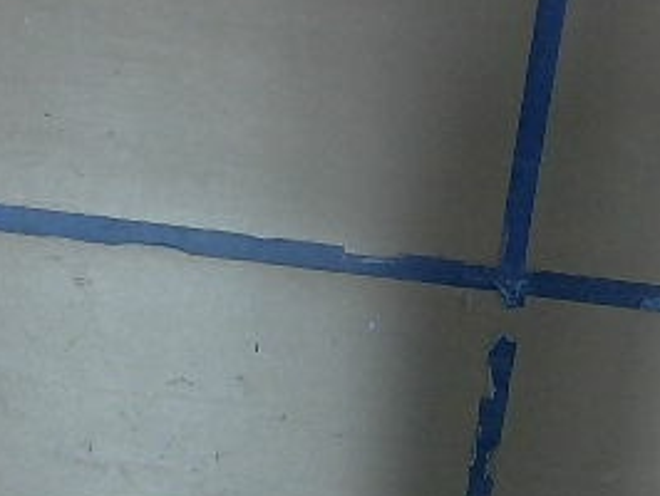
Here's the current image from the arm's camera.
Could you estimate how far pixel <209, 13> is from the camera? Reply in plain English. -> The estimated depth of pixel <209, 13> from the camera is 0.408 m.
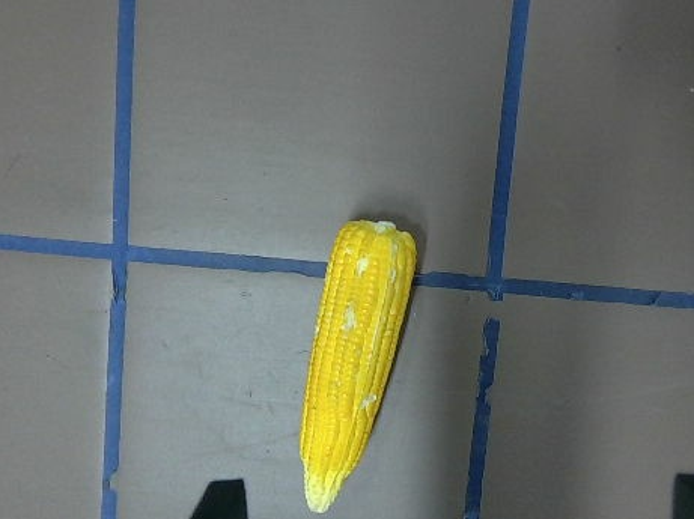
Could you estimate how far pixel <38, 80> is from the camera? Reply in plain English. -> The estimated depth of pixel <38, 80> from the camera is 0.448 m.
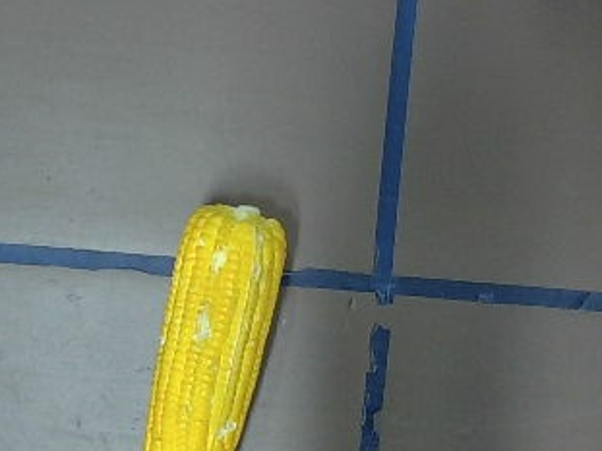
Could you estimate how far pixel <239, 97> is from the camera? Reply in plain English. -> The estimated depth of pixel <239, 97> from the camera is 0.451 m.
